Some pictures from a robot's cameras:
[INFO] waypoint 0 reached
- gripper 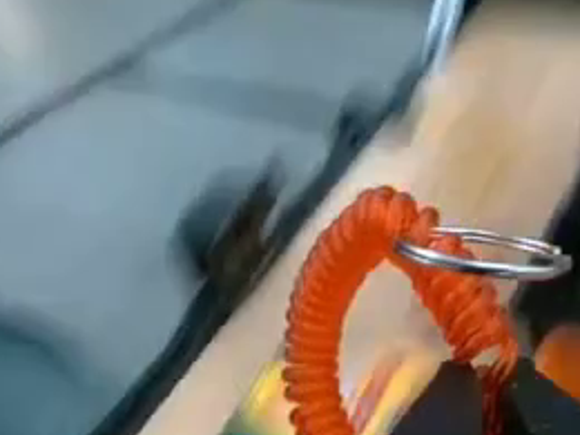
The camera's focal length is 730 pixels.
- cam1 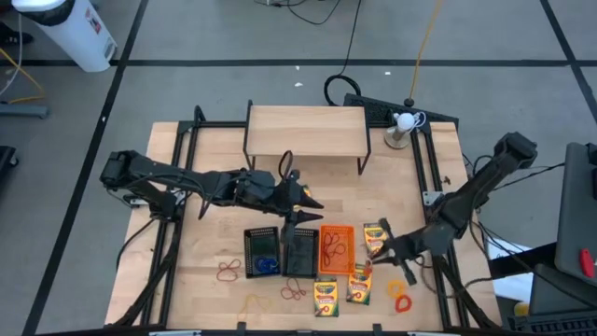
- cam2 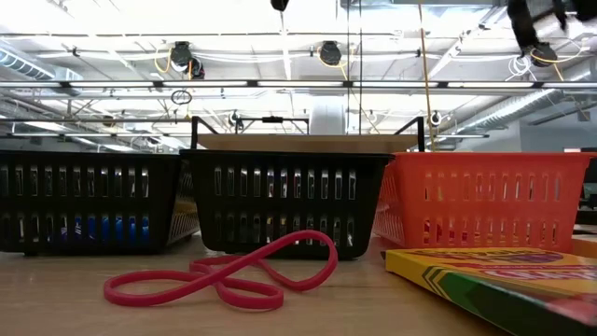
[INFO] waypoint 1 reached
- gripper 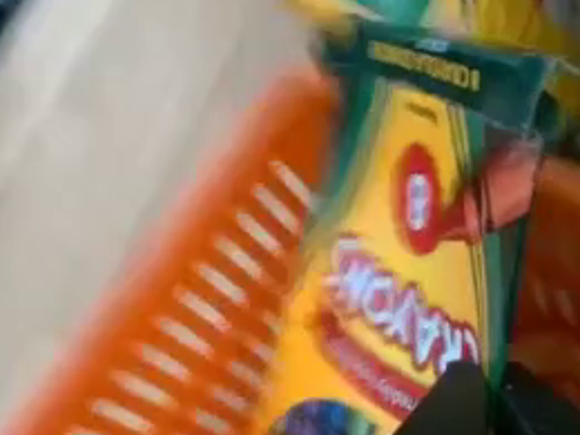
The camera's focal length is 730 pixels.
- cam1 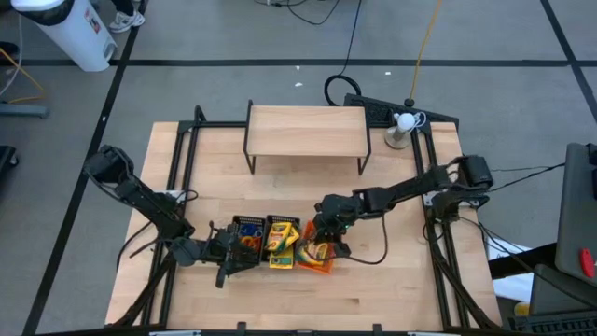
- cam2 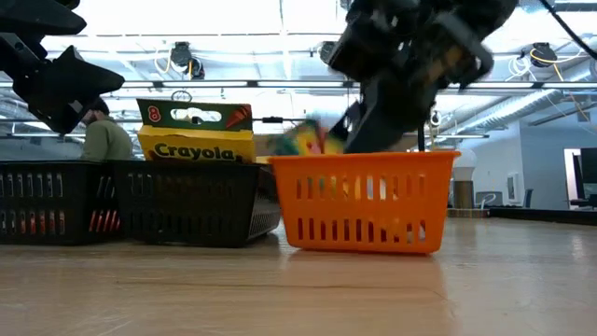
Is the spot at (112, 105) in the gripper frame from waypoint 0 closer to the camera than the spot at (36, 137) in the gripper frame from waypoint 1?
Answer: No.
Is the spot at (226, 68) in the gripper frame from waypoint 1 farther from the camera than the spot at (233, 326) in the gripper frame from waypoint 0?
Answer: No.
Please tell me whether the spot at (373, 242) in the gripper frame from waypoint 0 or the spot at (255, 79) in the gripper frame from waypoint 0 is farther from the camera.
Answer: The spot at (255, 79) in the gripper frame from waypoint 0.
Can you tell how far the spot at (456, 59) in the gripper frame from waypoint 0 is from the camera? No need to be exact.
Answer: About 2 feet.
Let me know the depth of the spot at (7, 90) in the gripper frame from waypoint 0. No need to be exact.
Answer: About 8 feet.
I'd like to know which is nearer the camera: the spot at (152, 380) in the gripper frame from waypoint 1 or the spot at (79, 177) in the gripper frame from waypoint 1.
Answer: The spot at (152, 380) in the gripper frame from waypoint 1.
